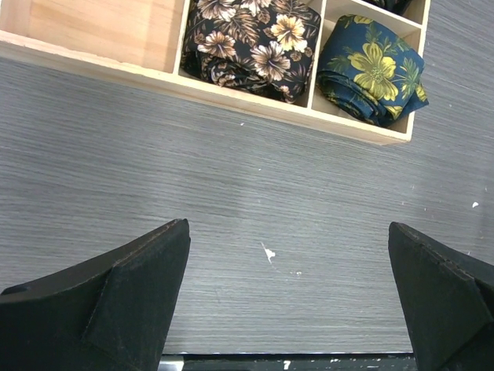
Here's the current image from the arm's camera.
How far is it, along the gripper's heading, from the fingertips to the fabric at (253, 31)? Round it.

16 centimetres

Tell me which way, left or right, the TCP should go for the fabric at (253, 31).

left

